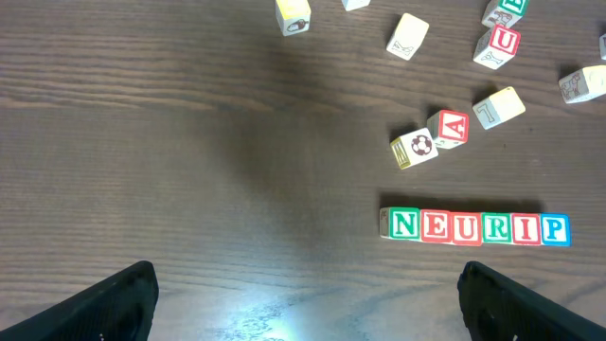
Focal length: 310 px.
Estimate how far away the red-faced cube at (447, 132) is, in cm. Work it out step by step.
Physical size ≈ 3.8 cm
Endpoints: (447, 110), (447, 148)
Apparent size = 148 - 110 = 38 px
Distance from the camera = focal length × physical size / apparent size = 310 × 3.8 / 38 = 31.0 cm
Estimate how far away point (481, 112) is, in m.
0.332
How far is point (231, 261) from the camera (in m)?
0.297
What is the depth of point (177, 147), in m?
0.312
